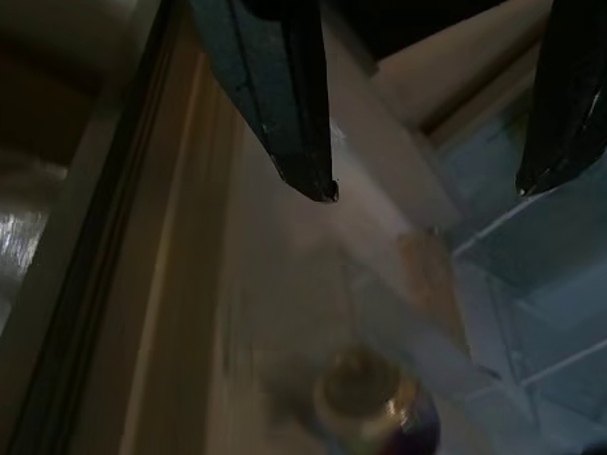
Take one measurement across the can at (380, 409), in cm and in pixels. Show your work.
True size ~ 5.6 cm
Edge pixels: (342, 448), (414, 377)
Apparent size = sqrt((414 - 342)**2 + (448 - 377)**2) = 101 px
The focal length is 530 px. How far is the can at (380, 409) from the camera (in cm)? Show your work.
Distance from the camera = focal length * true size / apparent size = 530 * 5.6 / 101 = 29.4 cm
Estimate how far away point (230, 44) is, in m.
0.07
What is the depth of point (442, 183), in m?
0.73
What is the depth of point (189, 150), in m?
0.34
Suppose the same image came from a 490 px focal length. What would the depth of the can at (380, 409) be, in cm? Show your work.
Distance from the camera = focal length * true size / apparent size = 490 * 5.6 / 101 = 27.2 cm
